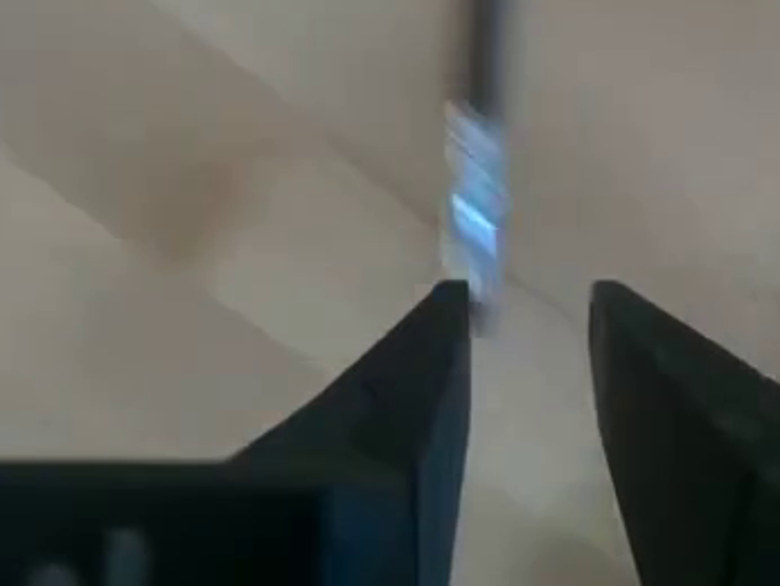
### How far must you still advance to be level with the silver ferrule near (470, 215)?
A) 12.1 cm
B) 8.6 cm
B

